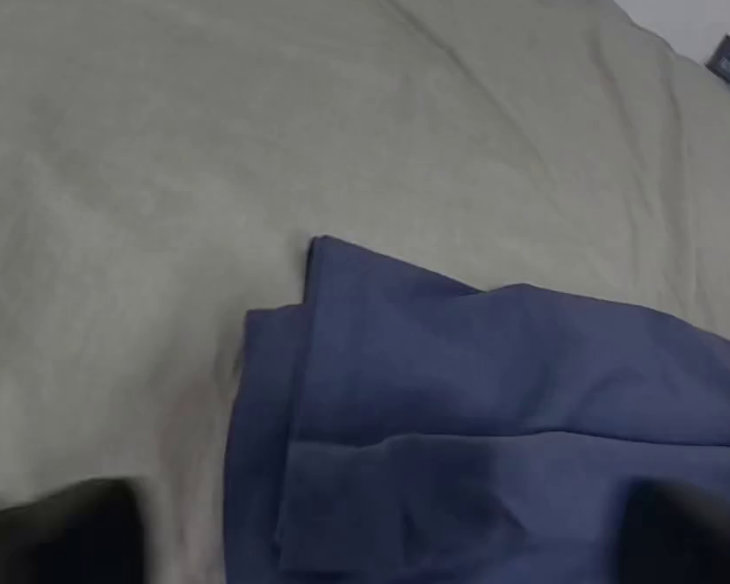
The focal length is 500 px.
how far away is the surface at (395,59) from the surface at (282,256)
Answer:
~22.7 cm
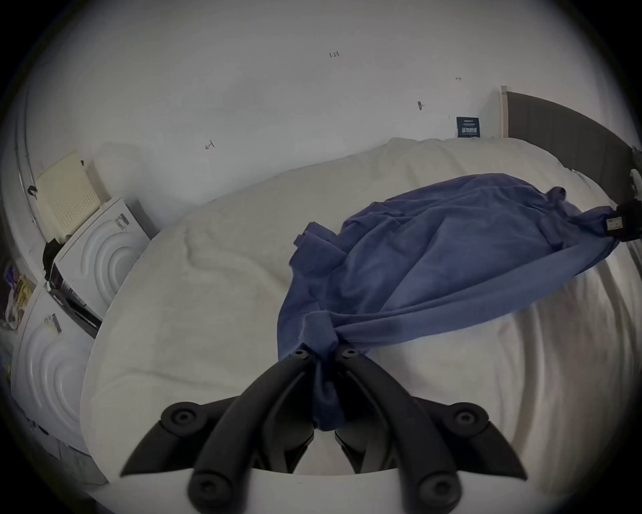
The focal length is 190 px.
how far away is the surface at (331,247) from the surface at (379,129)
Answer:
~77.2 cm
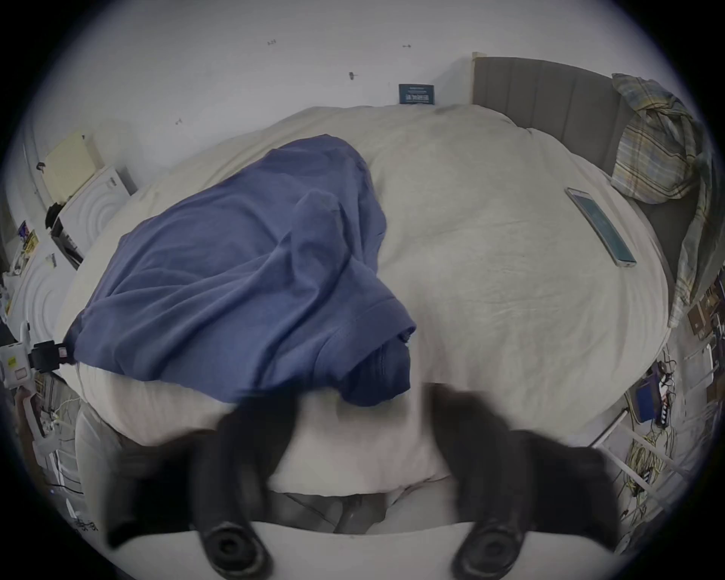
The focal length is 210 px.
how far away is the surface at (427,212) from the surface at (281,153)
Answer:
~24.9 cm
